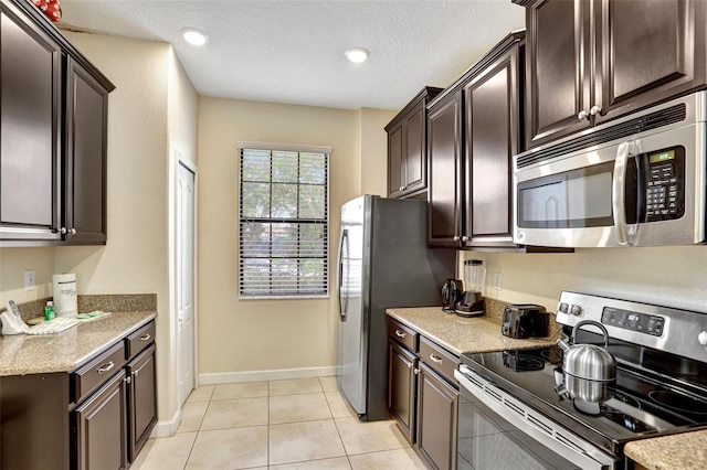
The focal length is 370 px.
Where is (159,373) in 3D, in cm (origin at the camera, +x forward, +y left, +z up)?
(268, 140, -100)

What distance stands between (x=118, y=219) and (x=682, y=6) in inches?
121

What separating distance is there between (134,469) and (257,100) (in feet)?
10.5

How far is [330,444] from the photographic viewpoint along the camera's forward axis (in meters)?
2.61

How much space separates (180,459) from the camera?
7.91ft

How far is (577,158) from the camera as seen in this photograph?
1432 mm

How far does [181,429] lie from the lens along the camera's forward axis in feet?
9.09

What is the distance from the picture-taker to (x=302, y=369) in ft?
12.6

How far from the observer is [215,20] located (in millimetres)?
2373

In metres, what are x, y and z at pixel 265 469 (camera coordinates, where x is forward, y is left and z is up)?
(2.31, 0.55, -1.47)

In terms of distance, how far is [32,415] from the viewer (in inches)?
60.8

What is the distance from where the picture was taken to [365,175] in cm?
389

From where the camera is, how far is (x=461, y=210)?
245 cm

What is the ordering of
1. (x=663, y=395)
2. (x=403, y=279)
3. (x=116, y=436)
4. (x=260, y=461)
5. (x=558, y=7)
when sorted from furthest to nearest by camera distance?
(x=403, y=279) → (x=260, y=461) → (x=116, y=436) → (x=558, y=7) → (x=663, y=395)

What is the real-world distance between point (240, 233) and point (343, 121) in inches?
62.6

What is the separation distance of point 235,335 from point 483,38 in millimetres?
3347

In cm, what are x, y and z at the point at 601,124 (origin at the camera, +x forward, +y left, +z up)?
(136, -91, 41)

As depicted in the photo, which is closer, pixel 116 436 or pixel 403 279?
pixel 116 436

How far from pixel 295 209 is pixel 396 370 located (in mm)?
1899

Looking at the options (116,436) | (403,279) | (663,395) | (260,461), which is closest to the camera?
(663,395)

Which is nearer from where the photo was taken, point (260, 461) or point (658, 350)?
point (658, 350)

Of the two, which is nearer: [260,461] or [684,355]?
[684,355]

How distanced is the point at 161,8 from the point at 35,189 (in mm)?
1299
